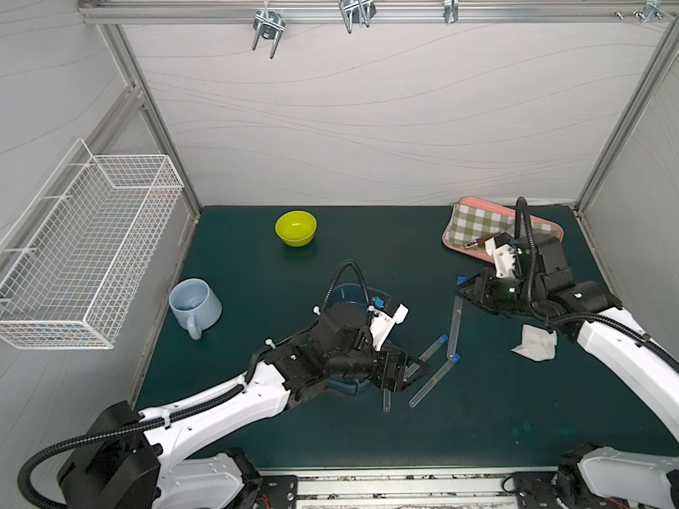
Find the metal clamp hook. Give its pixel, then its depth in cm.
(355, 8), 78.4 cm
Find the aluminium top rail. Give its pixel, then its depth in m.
(88, 13), 0.788 m
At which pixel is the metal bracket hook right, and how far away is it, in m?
(653, 6), 0.780 m
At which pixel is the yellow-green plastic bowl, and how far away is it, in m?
(295, 228), 1.146 m
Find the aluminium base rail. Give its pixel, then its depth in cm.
(323, 498), 76.4 cm
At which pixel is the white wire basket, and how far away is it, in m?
(68, 267), 0.700 m
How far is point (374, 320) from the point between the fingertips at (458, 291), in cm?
19.8
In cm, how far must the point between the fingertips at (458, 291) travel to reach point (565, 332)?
25.3
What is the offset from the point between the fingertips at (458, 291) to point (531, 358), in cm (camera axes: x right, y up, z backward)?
19.1, -16.7, -12.3
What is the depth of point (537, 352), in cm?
93.1
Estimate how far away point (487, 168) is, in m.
1.18
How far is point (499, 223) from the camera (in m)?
1.19
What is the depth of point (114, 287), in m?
0.61
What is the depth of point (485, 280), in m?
0.70
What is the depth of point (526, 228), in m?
0.61
